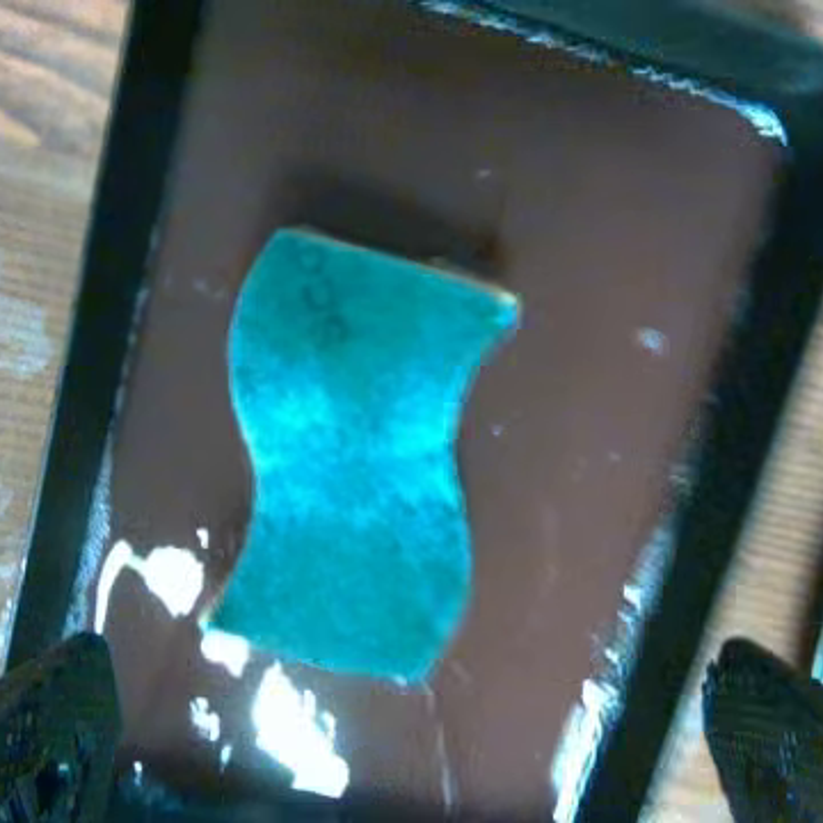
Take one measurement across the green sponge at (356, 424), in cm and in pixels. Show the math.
Real size ≈ 11.5 cm
Edge pixels: (314, 663), (386, 255)
Size in the image = √((386 - 314)² + (663 - 255)²) = 414 px
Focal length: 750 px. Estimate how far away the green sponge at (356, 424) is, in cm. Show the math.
Distance from the camera = focal length · real size / size in the image = 750 · 11.5 / 414 = 20.8 cm
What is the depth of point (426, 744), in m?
0.248
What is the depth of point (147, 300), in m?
0.213
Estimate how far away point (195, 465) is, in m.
0.223
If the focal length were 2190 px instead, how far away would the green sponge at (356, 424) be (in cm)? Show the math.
Distance from the camera = focal length · real size / size in the image = 2190 · 11.5 / 414 = 60.8 cm
